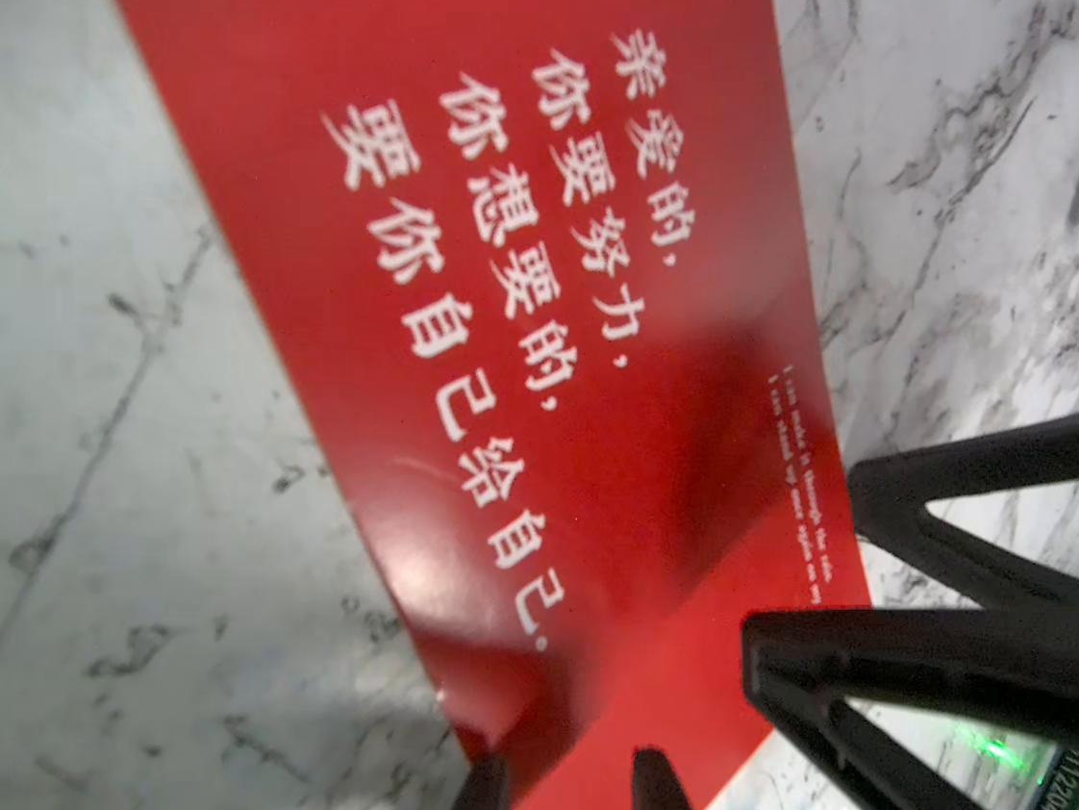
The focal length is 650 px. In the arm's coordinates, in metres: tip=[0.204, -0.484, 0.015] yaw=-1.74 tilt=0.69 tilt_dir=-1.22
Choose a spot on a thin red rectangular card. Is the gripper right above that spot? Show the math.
Thin red rectangular card: pixel (515, 276)
Going straight down, the gripper lands at: (558, 779)
Gap right in the image: about -0.008 m
Gap up in the image: about 0.068 m
Image right, in the arm's axes = (cos(yaw), sin(yaw)) = (cos(-1.74), sin(-1.74)) = (-0.168, -0.986)
Image up, in the arm's axes = (-sin(yaw), cos(yaw)) = (0.986, -0.168)
Move = gap right * image right + gap up * image up = -0.008 * (-0.168, -0.986) + 0.068 * (0.986, -0.168) = (0.068, -0.004) m
Goal = tip + move = (0.204, -0.484) + (0.068, -0.004) = (0.272, -0.488) m
Distance to move = sqrt(0.068^2 + (-0.004)^2) = 0.068 m
Lined up (within 0.02 m)? 0.068 >= 0.02, so no
